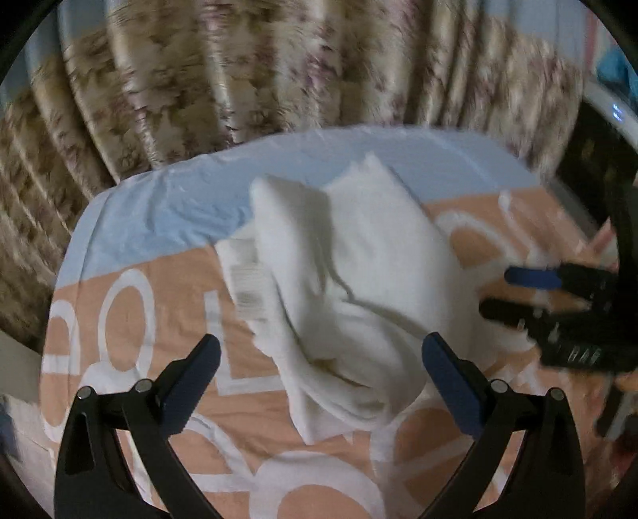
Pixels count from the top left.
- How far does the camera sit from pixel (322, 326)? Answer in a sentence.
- I'd say 7.0 inches.
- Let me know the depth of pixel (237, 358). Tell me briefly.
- 7.9 inches, roughly.
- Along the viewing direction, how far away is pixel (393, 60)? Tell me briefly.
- Close to 17.4 inches.
